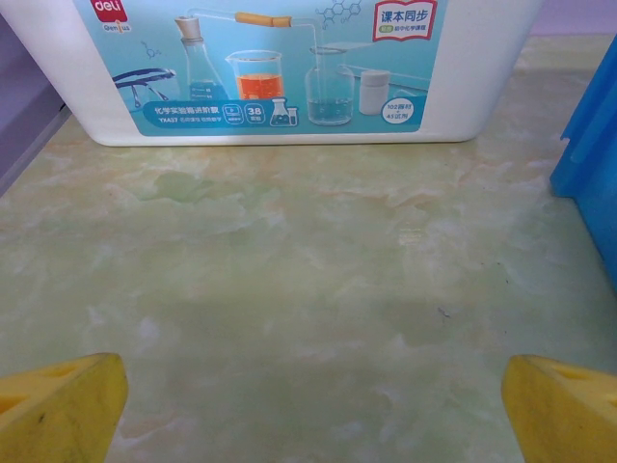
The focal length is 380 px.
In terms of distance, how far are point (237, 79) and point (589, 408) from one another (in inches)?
8.27

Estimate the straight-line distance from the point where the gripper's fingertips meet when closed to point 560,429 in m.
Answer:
0.054

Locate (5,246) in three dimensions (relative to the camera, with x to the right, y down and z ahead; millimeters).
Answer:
(-174, 9, 215)

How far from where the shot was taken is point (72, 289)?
193 millimetres

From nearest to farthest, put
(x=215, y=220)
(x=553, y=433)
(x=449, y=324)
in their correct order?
(x=553, y=433) → (x=449, y=324) → (x=215, y=220)

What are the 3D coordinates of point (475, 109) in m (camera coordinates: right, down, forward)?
(0.101, -0.073, 0.227)

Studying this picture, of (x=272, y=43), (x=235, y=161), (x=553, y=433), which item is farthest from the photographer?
(x=235, y=161)

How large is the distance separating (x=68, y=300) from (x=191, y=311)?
0.213 ft

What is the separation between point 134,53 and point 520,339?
240 mm

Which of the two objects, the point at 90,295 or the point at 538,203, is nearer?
the point at 90,295

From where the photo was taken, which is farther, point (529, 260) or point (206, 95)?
point (206, 95)

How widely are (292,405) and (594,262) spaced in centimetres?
16.3

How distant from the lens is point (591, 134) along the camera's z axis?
0.591 feet

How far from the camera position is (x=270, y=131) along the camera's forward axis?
0.804 ft

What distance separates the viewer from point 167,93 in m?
0.225

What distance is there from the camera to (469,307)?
0.576ft

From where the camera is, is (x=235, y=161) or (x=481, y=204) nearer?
(x=481, y=204)

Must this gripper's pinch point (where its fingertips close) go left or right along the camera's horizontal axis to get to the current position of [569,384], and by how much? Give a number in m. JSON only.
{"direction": "right", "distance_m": 0.049}

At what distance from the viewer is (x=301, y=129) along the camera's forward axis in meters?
0.243

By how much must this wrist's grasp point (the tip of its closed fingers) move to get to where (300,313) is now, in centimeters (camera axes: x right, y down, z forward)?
(-0.5, 0.9, 8.3)

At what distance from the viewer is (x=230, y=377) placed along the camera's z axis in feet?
0.525

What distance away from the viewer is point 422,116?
9.09 inches

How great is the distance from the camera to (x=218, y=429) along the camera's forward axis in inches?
5.80

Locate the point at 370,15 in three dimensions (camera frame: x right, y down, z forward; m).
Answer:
(0.030, -0.105, 0.184)

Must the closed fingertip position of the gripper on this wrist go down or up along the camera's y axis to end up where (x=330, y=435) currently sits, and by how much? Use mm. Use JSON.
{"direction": "down", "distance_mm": 48}

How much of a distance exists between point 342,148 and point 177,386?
174mm

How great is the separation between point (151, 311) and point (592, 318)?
20.4 cm
